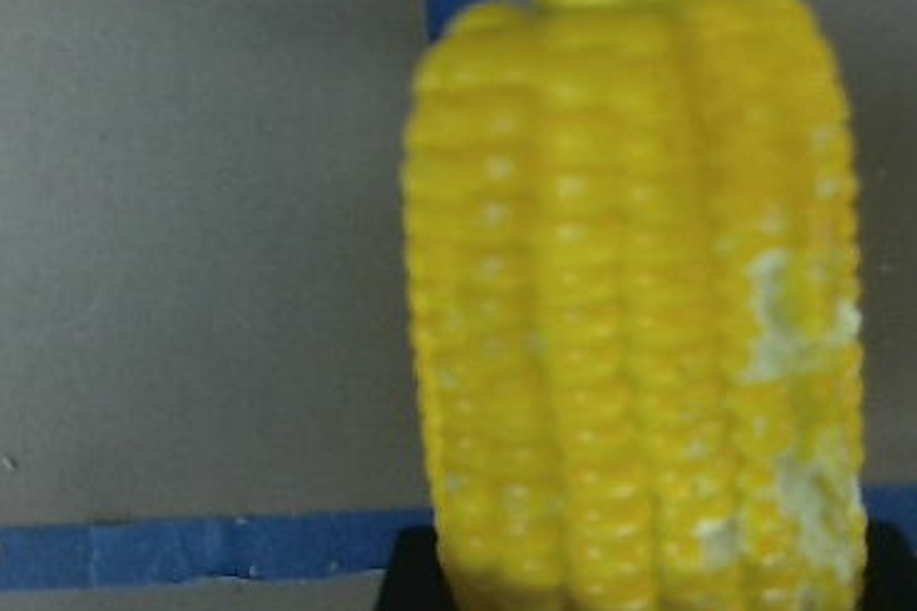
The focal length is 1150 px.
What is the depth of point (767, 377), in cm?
11.6
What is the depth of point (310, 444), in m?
0.17
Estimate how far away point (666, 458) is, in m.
0.12
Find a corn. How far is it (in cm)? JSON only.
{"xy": [633, 184], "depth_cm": 11.3}
